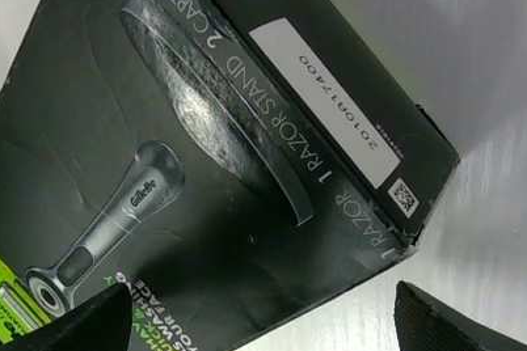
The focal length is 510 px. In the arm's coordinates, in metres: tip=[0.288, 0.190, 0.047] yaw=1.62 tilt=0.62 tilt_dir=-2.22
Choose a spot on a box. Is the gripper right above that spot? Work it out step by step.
Box: at (199, 144)
Going straight down, the gripper lands at: (259, 296)
Gap right in the image ≈ -0.003 m
Gap up in the image ≈ 0.051 m
Image right, in the arm's axes = (cos(yaw), sin(yaw)) = (cos(1.62), sin(1.62)) = (-0.049, 0.999)
Image up, in the arm's axes = (-sin(yaw), cos(yaw)) = (-0.999, -0.049)
Move = gap right × image right + gap up × image up = -0.003 × (-0.049, 0.999) + 0.051 × (-0.999, -0.049) = (-0.051, -0.005) m
Target = tip + move = (0.288, 0.190) + (-0.051, -0.005) = (0.237, 0.185) m
Distance to move = √((-0.051)² + (-0.005)²) = 0.051 m
Lined up (within 0.02 m)? 0.051 ≥ 0.02, so no
